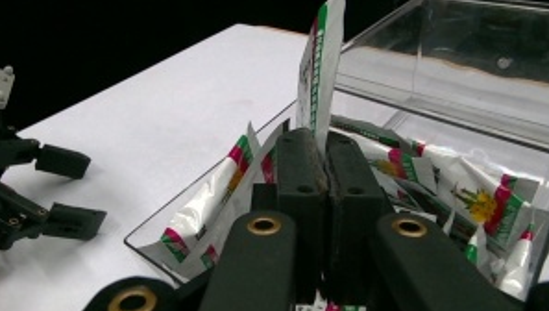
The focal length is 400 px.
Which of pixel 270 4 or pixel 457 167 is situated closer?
pixel 457 167

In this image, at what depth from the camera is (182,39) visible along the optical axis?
144.1cm

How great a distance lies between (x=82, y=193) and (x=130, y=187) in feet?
0.14

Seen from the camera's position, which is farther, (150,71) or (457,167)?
(150,71)

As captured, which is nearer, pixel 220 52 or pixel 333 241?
pixel 333 241

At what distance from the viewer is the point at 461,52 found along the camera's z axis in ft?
1.19

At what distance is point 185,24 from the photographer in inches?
56.10

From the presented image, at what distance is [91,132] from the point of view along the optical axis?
1.409ft

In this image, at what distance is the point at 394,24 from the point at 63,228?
0.29m

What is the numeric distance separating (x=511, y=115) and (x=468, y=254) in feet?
0.91

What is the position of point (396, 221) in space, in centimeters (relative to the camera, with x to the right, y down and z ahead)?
(2.2, 1.2, 7.4)

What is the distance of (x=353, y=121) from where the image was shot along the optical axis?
236 millimetres

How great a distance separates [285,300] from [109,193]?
328 millimetres

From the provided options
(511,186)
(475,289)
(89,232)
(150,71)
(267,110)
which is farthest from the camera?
(150,71)

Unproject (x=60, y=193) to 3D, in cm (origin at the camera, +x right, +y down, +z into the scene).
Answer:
(-18.9, 3.3, 35.5)

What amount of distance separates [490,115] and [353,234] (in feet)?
1.18

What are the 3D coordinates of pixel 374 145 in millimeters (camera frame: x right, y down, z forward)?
(55, -6, 222)

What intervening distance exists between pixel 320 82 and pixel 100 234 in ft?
0.86

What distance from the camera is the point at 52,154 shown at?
342 mm

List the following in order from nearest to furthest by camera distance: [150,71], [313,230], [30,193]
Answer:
[313,230] → [30,193] → [150,71]

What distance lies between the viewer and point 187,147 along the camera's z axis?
0.39 m

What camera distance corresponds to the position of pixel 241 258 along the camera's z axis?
0.209 feet

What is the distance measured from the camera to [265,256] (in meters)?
0.06
